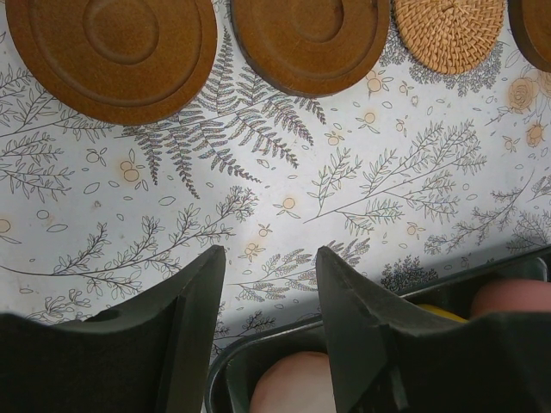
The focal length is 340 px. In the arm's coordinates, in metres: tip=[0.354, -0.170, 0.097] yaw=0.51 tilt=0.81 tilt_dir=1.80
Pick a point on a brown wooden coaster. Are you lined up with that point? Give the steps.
Brown wooden coaster: pixel (529, 15)
Going straight down, the gripper lands at: (236, 225)
Error right in the picture ≈ 0.230 m
Error up in the picture ≈ 0.161 m
Picture right, in the arm's axes = (cos(yaw), sin(yaw)) = (cos(0.51), sin(0.51)) = (0.873, 0.488)
Picture up, in the arm's axes = (-sin(yaw), cos(yaw)) = (-0.488, 0.873)
Move = error right × picture right + error up × picture up = 0.230 × (0.873, 0.488) + 0.161 × (-0.488, 0.873) = (0.122, 0.253) m
New position = tip + move = (0.354, -0.170) + (0.122, 0.253) = (0.476, 0.083) m
Length of the move = √(0.122² + 0.253²) = 0.281 m
Lined up (within 0.02 m)? 0.281 ≥ 0.02, so no
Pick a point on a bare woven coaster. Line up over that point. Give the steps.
Bare woven coaster: pixel (450, 34)
Going straight down, the gripper lands at: (236, 225)
Error right in the picture ≈ 0.162 m
Error up in the picture ≈ 0.141 m
Picture right, in the arm's axes = (cos(yaw), sin(yaw)) = (cos(0.51), sin(0.51)) = (0.873, 0.488)
Picture up, in the arm's axes = (-sin(yaw), cos(yaw)) = (-0.488, 0.873)
Move = error right × picture right + error up × picture up = 0.162 × (0.873, 0.488) + 0.141 × (-0.488, 0.873) = (0.073, 0.202) m
New position = tip + move = (0.354, -0.170) + (0.073, 0.202) = (0.427, 0.032) m
Length of the move = √(0.073² + 0.202²) = 0.215 m
Lined up already (within 0.02 m)? 0.215 ≥ 0.02, so no
